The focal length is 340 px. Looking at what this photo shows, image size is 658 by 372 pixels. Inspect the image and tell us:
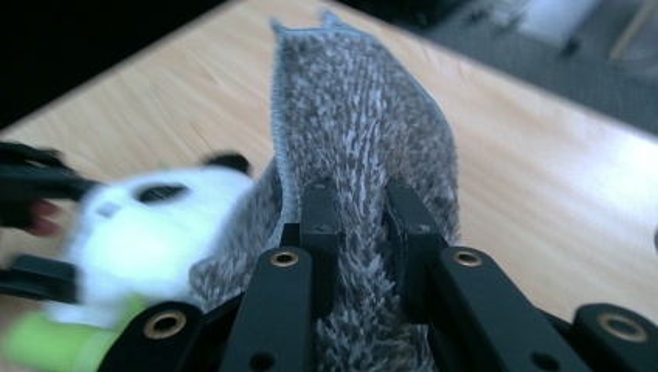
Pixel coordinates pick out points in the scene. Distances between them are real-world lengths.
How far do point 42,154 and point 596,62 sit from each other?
1594 millimetres

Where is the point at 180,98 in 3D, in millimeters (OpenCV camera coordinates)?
(-163, -97, 372)

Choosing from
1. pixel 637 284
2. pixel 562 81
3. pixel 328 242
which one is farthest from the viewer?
pixel 562 81

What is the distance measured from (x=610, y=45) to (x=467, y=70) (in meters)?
1.333

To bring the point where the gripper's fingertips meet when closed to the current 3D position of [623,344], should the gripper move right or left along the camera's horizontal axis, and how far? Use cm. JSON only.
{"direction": "right", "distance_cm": 3.6}

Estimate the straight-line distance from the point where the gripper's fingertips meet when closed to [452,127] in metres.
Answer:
0.228

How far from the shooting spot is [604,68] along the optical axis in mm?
1197

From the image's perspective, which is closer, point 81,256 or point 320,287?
point 320,287

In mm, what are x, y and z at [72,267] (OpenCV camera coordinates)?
(-127, 41, 166)

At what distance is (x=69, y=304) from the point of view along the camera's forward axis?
0.164 metres

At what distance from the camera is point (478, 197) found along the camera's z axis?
0.866 feet

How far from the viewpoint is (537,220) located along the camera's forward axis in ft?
0.813

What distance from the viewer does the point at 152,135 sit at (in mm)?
344

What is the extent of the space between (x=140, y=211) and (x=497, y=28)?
1602 mm

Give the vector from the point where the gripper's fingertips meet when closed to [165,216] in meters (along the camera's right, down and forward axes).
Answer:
(-0.094, 0.010, 0.064)

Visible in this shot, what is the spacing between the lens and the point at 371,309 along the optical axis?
81 millimetres

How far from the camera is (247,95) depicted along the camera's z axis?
1.188ft

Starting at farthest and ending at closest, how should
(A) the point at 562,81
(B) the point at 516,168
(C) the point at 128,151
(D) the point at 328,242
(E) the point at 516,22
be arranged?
(E) the point at 516,22 > (A) the point at 562,81 > (C) the point at 128,151 > (B) the point at 516,168 > (D) the point at 328,242

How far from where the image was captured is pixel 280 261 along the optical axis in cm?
7.1

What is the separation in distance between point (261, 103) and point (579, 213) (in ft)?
0.974

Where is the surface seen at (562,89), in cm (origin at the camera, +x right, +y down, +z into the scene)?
(81.8, -33.7, 116.8)

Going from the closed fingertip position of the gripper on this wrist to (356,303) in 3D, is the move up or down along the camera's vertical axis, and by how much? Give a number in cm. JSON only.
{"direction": "down", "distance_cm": 2.2}

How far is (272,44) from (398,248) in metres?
0.387

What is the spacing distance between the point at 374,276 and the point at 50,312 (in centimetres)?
17.5

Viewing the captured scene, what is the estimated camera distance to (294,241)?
82mm

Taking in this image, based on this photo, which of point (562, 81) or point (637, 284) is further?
point (562, 81)
